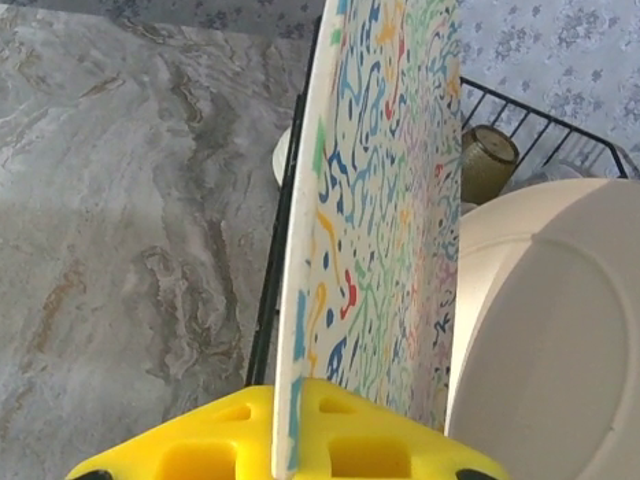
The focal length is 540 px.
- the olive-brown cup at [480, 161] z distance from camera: 485 millimeters
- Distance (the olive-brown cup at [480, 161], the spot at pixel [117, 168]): 316 millimeters
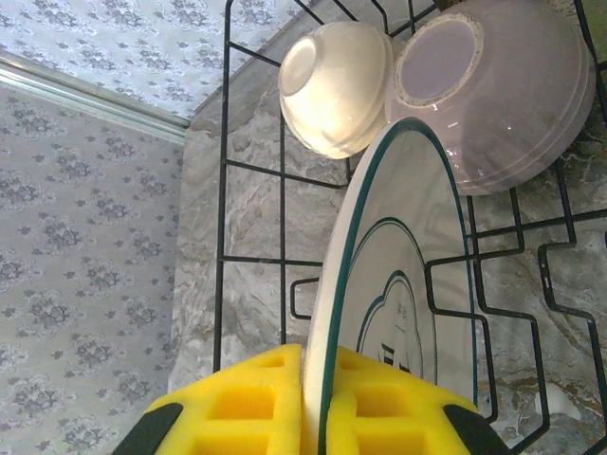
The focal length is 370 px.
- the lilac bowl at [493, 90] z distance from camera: 176 millimeters
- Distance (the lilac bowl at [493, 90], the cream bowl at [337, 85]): 125 millimeters
